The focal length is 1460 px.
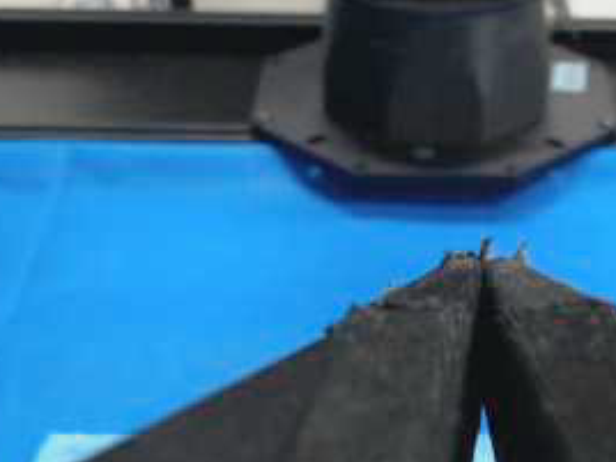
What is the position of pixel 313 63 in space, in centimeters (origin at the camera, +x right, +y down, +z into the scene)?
(0.3, -9.9, 86.6)

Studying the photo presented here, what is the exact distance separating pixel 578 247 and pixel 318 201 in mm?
137

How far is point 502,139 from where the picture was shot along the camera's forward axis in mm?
767

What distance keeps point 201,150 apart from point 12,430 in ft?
2.276

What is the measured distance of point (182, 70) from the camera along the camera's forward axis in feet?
2.933

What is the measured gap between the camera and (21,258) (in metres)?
0.712

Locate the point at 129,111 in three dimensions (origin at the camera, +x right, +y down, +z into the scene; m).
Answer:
(-0.101, -0.068, 0.846)

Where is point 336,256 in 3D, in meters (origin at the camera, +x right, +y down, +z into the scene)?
(0.014, 0.012, 0.704)

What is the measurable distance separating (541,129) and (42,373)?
0.677 m

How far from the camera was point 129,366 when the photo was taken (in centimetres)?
14.3

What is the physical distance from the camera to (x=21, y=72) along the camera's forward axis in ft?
2.938

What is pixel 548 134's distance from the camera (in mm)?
775

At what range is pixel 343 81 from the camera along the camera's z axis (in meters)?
0.777

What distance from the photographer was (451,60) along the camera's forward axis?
28.98 inches

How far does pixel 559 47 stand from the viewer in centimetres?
89.3

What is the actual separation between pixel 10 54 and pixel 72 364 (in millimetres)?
820
